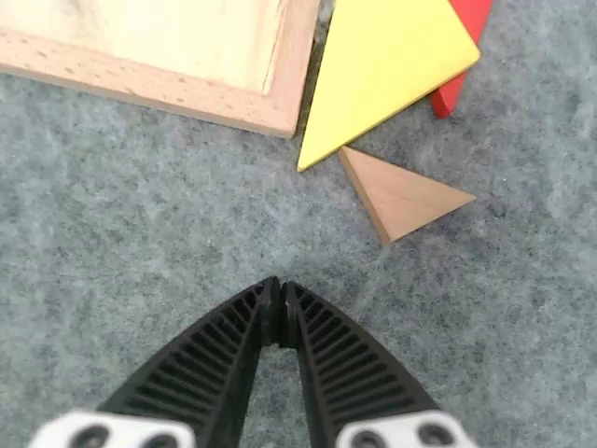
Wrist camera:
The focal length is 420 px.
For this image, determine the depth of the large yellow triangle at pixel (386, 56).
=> 13.6 centimeters
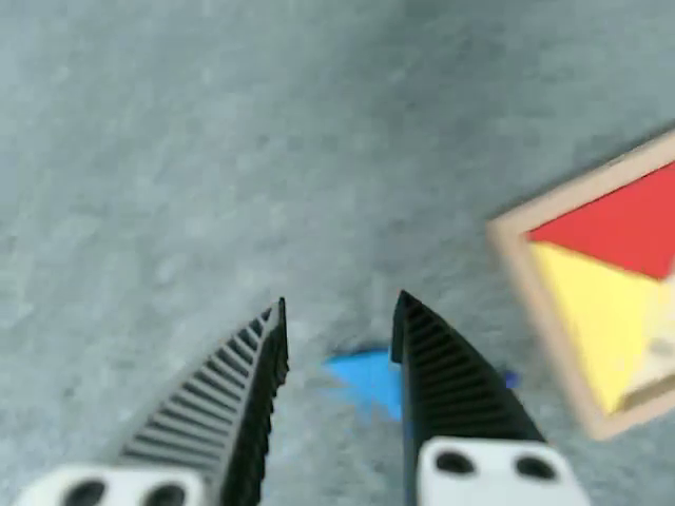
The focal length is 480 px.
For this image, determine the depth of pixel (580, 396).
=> 22.5 centimeters
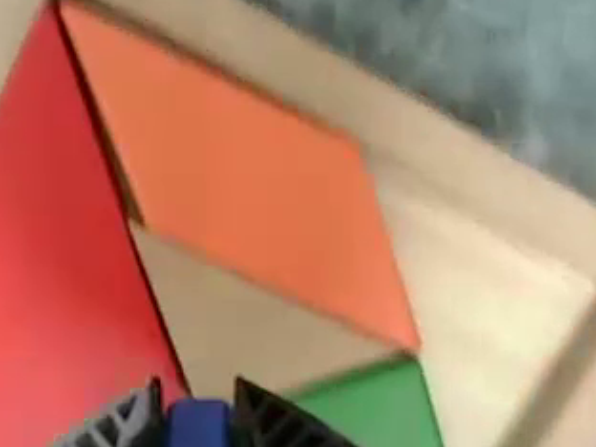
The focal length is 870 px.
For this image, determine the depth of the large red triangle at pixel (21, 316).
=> 12.8 centimeters
